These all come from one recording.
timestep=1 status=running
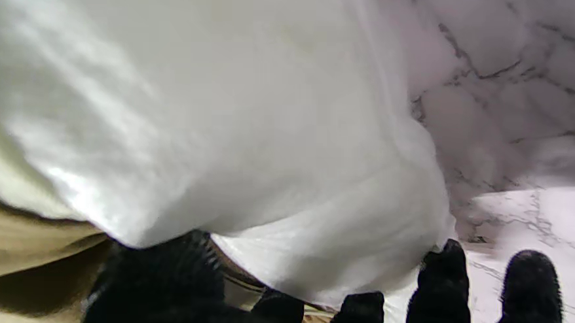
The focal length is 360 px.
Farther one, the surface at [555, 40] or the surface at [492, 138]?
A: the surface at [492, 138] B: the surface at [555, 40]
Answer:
A
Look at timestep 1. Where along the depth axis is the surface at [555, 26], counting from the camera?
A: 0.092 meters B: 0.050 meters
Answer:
A
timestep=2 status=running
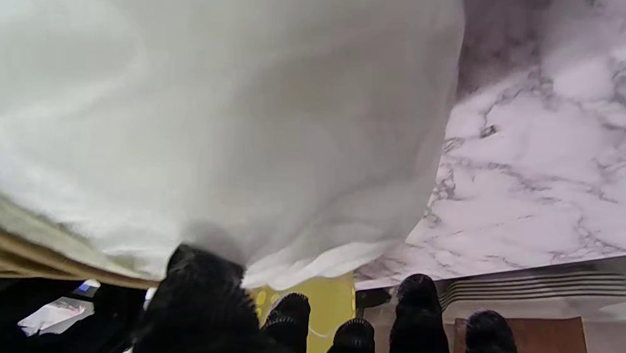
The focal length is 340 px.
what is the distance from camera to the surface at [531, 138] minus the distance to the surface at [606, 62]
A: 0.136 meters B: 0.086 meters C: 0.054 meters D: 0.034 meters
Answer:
C
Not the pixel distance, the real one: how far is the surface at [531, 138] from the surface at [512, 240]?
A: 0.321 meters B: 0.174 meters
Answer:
B
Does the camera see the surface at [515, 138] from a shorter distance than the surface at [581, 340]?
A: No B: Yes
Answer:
B
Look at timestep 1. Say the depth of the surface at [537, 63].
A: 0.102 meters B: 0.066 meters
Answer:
A
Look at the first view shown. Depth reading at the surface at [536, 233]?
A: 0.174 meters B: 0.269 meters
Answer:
A
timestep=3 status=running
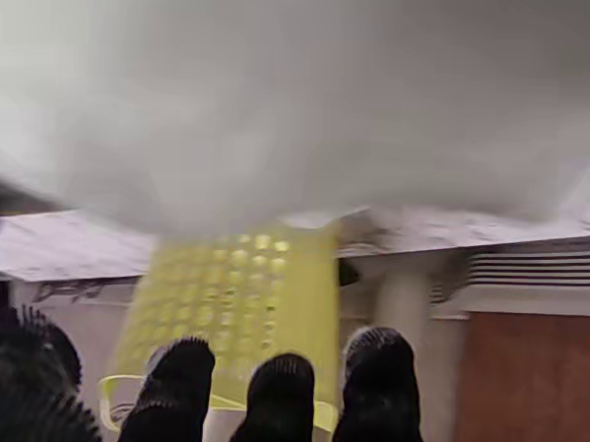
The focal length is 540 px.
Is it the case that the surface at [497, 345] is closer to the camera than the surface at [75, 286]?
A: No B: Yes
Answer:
B
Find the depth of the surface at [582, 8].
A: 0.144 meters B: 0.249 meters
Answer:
B
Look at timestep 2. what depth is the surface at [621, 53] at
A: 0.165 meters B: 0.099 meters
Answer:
A
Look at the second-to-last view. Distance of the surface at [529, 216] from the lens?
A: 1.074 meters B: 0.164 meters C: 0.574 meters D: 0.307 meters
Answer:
D
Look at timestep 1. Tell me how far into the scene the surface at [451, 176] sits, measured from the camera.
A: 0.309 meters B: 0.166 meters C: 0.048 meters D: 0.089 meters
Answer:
B
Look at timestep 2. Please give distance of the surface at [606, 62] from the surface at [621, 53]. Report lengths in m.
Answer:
0.007 meters
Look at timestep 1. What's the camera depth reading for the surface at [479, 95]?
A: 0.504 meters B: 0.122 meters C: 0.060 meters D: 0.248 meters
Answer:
B
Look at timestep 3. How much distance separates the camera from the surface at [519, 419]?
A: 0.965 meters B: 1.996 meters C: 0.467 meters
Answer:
C
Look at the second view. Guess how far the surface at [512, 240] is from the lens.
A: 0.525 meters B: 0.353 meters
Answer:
B
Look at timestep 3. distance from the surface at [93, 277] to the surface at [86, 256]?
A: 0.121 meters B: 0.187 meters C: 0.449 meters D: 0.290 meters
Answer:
A
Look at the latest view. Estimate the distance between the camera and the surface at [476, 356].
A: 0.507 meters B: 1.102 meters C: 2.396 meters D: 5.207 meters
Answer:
A
